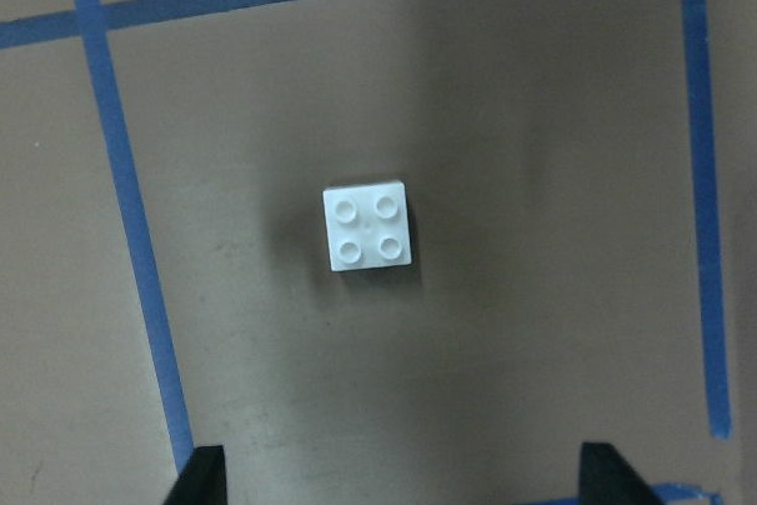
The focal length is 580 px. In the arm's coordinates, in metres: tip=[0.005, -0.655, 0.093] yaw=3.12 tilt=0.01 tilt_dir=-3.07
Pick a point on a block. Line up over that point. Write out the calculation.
Block: pixel (369, 226)
Going straight down, the gripper lands at: (388, 352)
Gap right in the picture: about -0.008 m
Gap up in the picture: about 0.057 m
Picture right, in the arm's axes = (cos(yaw), sin(yaw)) = (cos(3.12), sin(3.12)) = (-1.000, 0.022)
Picture up, in the arm's axes = (-sin(yaw), cos(yaw)) = (-0.022, -1.000)
Move = gap right * picture right + gap up * picture up = -0.008 * (-1.000, 0.022) + 0.057 * (-0.022, -1.000) = (0.007, -0.057) m
Target = tip + move = (0.005, -0.655) + (0.007, -0.057) = (0.012, -0.712) m
Length of the move = sqrt(0.007^2 + (-0.057)^2) = 0.057 m
Already lined up (within 0.02 m)? 0.057 >= 0.02, so no
